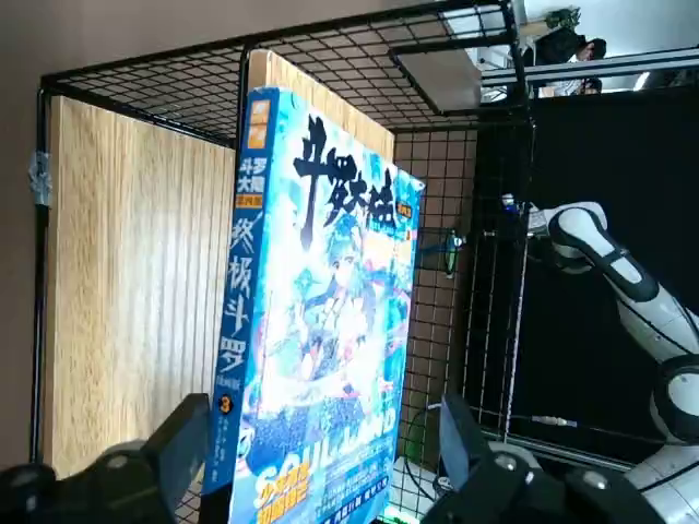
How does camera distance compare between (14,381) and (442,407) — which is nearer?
(442,407)

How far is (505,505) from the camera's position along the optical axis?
78mm

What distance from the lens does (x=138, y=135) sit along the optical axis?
27.4cm

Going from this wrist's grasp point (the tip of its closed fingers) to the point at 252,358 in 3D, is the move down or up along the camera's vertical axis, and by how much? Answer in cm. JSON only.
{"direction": "up", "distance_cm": 1.8}

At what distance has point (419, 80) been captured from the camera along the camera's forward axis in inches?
31.52

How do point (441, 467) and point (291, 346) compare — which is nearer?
point (291, 346)

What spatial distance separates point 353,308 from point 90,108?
0.20 meters

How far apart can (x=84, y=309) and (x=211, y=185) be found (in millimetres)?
131

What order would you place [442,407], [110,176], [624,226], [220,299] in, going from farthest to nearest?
[624,226] > [220,299] > [110,176] > [442,407]

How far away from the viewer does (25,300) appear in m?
0.24

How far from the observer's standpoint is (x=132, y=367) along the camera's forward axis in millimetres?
285

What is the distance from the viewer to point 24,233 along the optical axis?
0.23 metres

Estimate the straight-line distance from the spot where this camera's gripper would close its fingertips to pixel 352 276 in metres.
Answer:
0.07

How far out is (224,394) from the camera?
15.2 cm

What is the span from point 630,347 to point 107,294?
4.496 ft

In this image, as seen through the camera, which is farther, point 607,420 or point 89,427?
point 607,420

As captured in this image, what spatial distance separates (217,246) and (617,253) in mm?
774

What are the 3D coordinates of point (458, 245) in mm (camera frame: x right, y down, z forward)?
(180, -39, 713)

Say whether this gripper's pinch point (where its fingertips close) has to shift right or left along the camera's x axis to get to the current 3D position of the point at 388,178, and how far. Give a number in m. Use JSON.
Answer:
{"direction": "right", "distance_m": 0.029}

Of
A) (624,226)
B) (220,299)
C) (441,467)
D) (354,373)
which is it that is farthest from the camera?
(624,226)

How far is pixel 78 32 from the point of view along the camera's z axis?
9.86 inches

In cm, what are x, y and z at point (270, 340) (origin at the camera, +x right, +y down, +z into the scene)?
(-3.0, 2.7, 15.8)

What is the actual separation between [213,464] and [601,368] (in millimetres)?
1377

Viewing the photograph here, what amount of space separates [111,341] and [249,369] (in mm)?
169

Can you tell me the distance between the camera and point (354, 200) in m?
0.20

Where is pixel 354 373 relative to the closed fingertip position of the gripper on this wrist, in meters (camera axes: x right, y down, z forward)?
(0.010, 0.004, 0.062)

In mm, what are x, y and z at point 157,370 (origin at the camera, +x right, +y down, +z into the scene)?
(-140, 74, 305)
